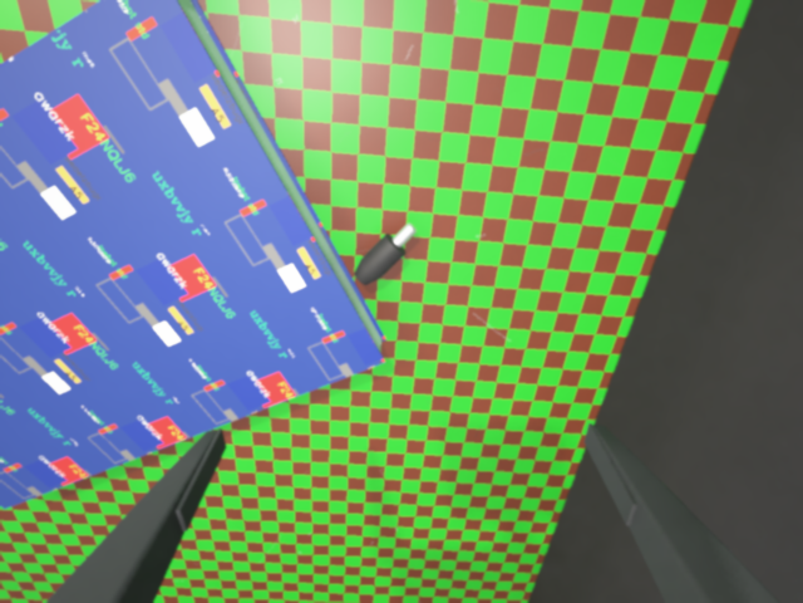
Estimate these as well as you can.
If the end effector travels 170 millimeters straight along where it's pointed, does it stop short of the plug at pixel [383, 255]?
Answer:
no
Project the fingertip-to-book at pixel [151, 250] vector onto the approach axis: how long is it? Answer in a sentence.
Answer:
For the fingertips to be even with the book at pixel [151, 250], the arm must advance 91 millimeters.
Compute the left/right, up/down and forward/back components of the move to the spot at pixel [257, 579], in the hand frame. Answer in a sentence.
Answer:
To land the fingertips on the spot at pixel [257, 579], translate the gripper 105 millimeters left, 249 millimeters down and 113 millimeters forward.
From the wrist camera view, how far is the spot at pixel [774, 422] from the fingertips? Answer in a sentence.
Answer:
The straight-line distance between the gripper tips and the spot at pixel [774, 422] is 357 millimeters.
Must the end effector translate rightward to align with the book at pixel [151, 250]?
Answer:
no
